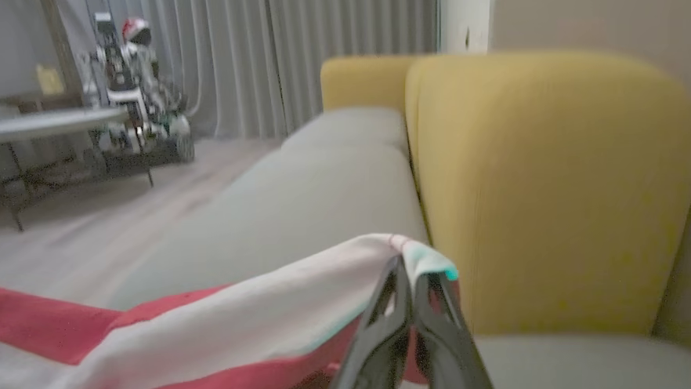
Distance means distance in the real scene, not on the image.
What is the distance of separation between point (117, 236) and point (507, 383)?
1847mm

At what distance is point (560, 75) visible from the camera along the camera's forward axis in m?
0.415

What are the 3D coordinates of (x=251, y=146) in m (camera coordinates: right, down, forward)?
(-0.760, -0.393, 3.422)

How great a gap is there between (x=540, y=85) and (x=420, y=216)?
49.5 centimetres

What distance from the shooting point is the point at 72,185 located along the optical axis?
2.557 metres

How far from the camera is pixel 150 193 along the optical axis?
2405 mm

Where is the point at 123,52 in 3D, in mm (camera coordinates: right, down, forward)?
(-1363, -877, 2651)

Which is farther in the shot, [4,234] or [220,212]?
[4,234]

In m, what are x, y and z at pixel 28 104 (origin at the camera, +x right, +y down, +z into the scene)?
(-1.863, -0.531, 2.570)

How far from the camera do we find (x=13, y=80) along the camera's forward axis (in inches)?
110.12

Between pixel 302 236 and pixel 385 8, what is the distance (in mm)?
3008

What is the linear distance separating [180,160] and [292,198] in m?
2.215

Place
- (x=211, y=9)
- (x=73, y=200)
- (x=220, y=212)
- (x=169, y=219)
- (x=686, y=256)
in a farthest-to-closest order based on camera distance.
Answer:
(x=211, y=9) → (x=73, y=200) → (x=169, y=219) → (x=220, y=212) → (x=686, y=256)

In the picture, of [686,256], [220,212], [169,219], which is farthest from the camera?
[169,219]

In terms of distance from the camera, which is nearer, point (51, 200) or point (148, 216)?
point (148, 216)

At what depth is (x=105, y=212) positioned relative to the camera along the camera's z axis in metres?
2.147

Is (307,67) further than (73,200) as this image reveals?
Yes

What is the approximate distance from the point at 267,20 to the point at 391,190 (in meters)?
2.935

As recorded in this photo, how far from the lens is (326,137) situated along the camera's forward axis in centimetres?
172.6

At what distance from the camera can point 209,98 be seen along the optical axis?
12.307ft

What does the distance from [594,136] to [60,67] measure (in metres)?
3.555

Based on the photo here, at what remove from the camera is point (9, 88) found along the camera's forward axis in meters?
2.765

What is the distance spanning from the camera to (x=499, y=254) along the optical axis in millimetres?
464
